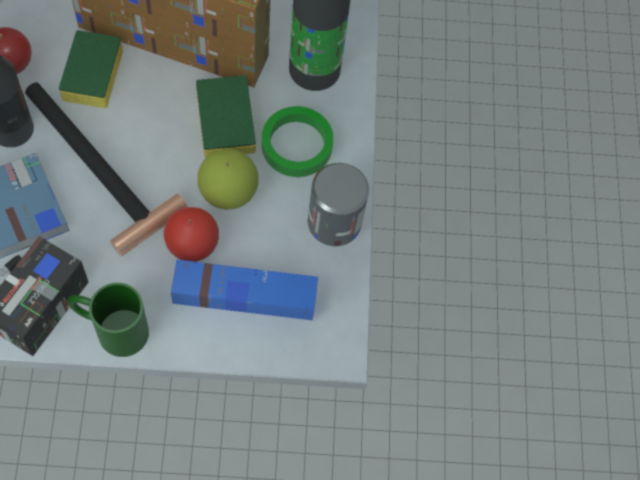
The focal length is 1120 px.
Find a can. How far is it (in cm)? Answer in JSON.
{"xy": [337, 204], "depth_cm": 142.6}
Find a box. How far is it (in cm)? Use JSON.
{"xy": [38, 294], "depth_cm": 139.3}
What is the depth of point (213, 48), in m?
1.561
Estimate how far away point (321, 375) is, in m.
1.448
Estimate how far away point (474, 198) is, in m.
2.508
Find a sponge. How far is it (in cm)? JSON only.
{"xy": [225, 114], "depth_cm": 156.2}
